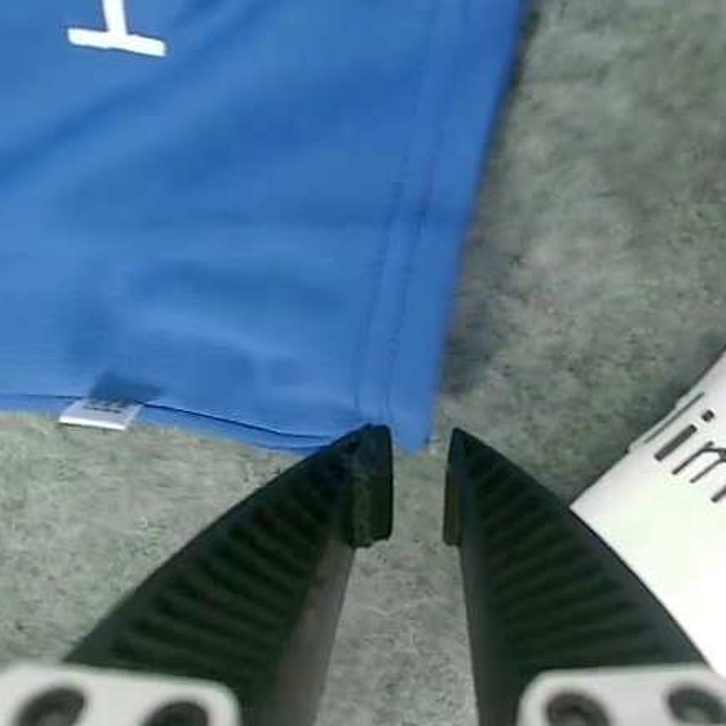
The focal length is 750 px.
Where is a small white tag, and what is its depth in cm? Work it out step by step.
Pixel: (111, 415)
Endpoints: (66, 410), (133, 417)
Size in the image = √((133 − 66)² + (417 − 410)²) = 67 px
Physical size ≈ 1.8 cm
Distance from the camera = focal length × physical size ÷ size in the image = 750 × 1.8 ÷ 67 = 20.1 cm
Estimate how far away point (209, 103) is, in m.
0.169
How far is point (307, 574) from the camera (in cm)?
9.7
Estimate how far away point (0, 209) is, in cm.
18.0
